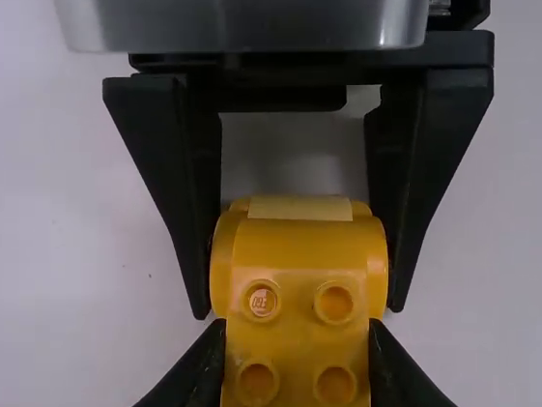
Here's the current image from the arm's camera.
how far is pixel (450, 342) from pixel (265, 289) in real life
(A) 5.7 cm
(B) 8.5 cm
B
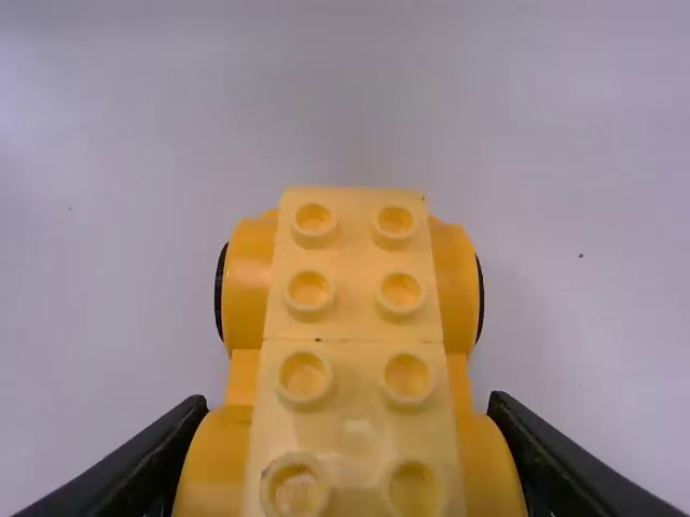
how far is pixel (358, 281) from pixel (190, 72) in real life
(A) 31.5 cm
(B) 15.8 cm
B
